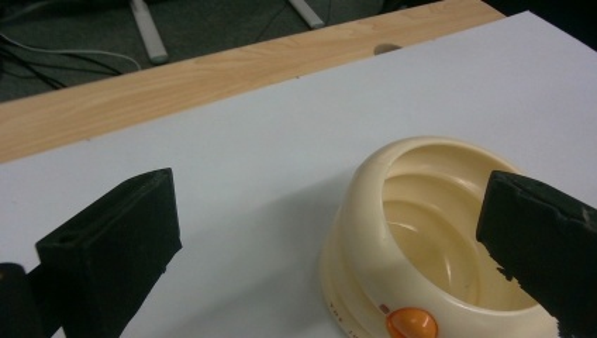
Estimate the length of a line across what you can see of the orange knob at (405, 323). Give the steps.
True size ~ 1.9 cm
Endpoints: (386, 323), (435, 323)
Size in pixels = 435 - 386 = 49 px
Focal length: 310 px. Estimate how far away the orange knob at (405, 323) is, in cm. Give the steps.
Distance = focal length * true size / size in pixels = 310 * 1.9 / 49 = 12.0 cm
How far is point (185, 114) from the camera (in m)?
0.277
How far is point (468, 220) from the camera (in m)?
0.184
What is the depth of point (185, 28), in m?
1.405
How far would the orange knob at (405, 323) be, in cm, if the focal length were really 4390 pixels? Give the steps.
Distance = focal length * true size / size in pixels = 4390 * 1.9 / 49 = 170.2 cm
